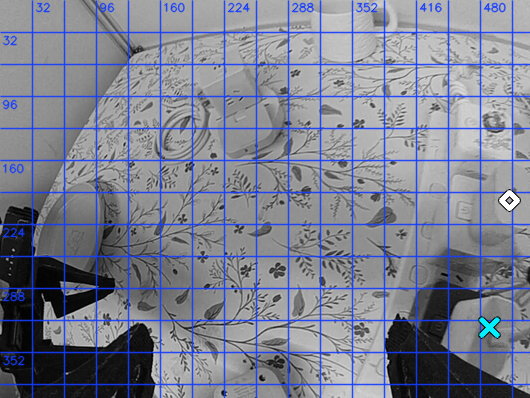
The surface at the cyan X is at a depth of 100mm.
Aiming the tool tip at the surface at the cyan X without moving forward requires 110mm right and 14mm down.
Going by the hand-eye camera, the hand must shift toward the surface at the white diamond up.
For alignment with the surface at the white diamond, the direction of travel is right.
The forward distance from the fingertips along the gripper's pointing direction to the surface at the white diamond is 48mm.
